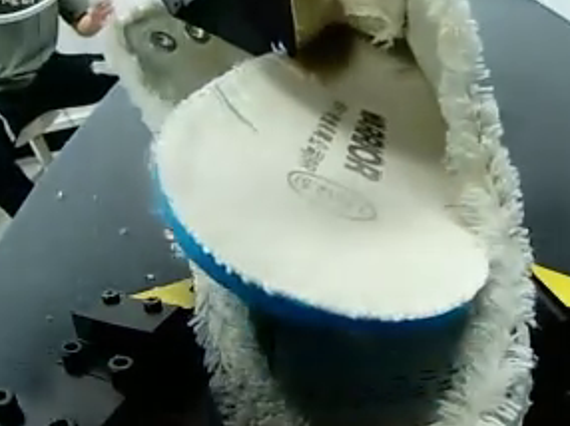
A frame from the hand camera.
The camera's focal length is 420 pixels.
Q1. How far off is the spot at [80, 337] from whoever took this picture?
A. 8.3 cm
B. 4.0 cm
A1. A

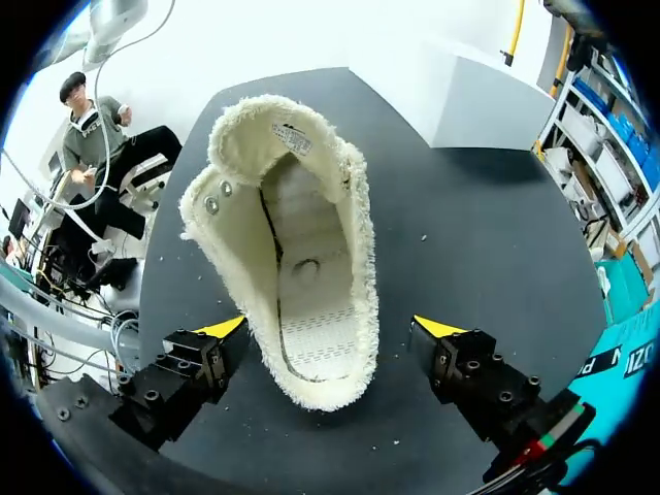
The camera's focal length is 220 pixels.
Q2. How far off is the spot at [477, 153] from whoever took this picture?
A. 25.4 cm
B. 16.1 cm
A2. A

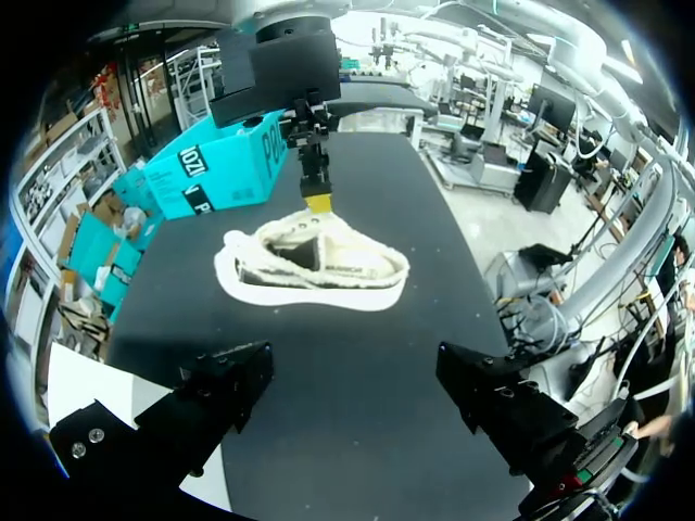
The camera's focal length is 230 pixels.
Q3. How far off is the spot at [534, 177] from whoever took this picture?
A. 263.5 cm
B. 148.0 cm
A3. B

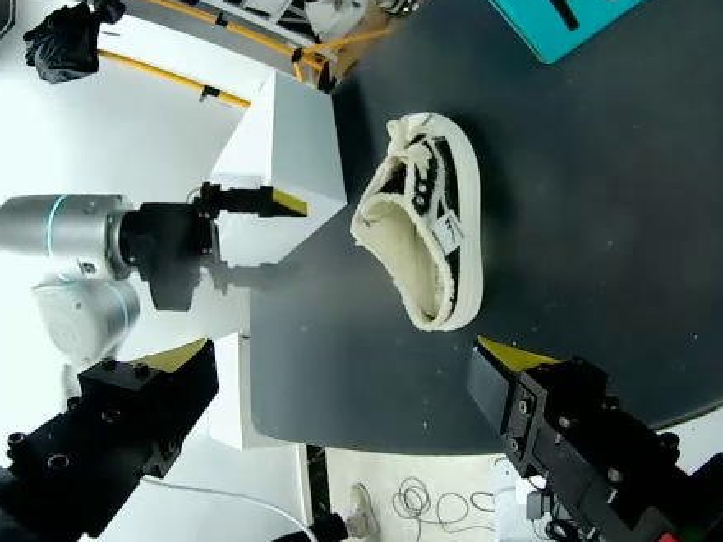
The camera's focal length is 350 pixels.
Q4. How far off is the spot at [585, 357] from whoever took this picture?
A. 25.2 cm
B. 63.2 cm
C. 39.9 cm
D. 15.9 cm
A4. A

